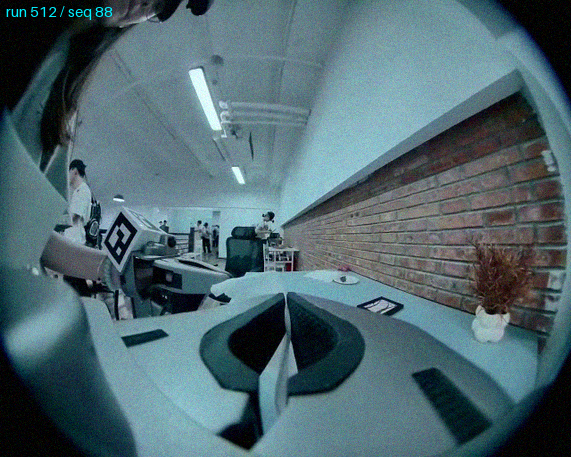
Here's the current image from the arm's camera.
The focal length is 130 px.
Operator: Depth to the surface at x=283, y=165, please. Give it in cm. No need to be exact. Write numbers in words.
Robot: three hundred eighty-two centimetres
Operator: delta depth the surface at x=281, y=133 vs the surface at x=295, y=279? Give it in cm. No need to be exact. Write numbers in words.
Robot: one hundred sixty-three centimetres
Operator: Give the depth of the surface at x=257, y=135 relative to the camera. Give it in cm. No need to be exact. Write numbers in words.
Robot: two hundred sixty-one centimetres
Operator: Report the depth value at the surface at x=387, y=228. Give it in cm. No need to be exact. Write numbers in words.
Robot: sixty-six centimetres
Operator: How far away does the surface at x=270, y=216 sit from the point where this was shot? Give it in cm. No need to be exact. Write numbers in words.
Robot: three hundred centimetres
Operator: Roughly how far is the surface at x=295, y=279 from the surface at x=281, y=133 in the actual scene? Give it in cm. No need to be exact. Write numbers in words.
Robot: two hundred eighty-two centimetres
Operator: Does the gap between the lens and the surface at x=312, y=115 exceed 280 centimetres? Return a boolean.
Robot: false
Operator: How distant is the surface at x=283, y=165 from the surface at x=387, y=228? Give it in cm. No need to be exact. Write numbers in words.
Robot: three hundred seventy-three centimetres
